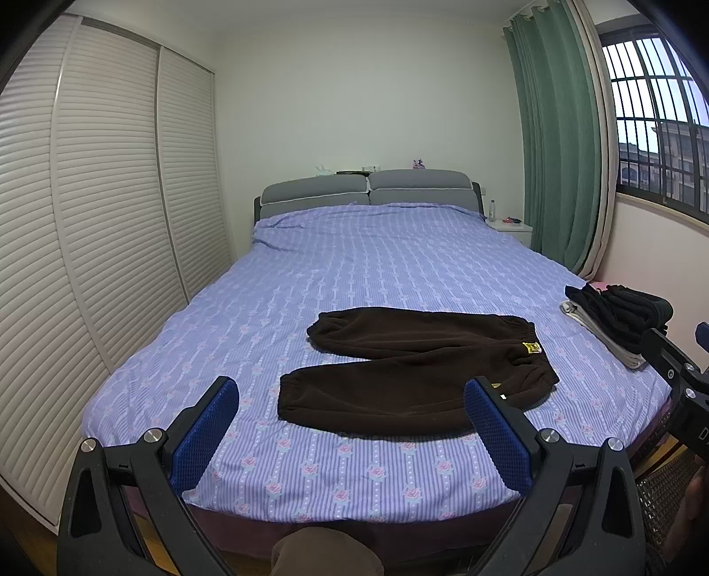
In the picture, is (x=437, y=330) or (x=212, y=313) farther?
(x=212, y=313)

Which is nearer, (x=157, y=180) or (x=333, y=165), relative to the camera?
(x=157, y=180)

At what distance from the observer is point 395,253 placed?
120.0cm

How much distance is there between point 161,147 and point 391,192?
178.7 cm

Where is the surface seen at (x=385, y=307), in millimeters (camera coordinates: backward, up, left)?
(-699, -18, -90)

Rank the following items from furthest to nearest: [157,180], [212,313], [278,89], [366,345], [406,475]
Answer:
[278,89] → [157,180] → [212,313] → [366,345] → [406,475]

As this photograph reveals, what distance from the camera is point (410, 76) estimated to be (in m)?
1.805

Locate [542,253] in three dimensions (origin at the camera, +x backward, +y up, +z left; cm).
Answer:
(-190.9, 41.2, -166.8)

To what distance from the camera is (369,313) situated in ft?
2.220

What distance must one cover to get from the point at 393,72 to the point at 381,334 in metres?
2.472

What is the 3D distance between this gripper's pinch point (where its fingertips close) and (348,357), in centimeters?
46.5

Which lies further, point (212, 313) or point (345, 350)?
point (212, 313)

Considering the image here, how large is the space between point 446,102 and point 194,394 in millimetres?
2734

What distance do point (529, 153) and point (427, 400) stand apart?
2.567 meters

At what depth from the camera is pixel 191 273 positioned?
6.055 feet

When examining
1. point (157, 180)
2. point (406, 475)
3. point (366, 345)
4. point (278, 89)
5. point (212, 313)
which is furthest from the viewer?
point (278, 89)

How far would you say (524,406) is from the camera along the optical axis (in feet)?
1.315

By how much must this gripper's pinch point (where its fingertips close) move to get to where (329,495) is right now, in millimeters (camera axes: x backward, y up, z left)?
(-187, -245, 30)

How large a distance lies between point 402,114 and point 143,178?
211.4 cm

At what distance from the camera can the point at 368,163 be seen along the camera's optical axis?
218.6 centimetres

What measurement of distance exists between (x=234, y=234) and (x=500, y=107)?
293.1 centimetres

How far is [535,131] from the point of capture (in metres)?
1.599

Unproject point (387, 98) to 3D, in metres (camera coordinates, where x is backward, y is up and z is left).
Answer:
(-1.922, 1.808, -0.335)

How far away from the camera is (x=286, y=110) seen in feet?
6.525

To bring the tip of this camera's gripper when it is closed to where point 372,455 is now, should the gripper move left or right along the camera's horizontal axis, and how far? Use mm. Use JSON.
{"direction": "right", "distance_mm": 35}

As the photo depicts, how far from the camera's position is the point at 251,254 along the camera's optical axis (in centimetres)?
147.9

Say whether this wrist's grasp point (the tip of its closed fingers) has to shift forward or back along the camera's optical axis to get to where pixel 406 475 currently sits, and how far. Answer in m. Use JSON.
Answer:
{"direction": "forward", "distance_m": 0.210}
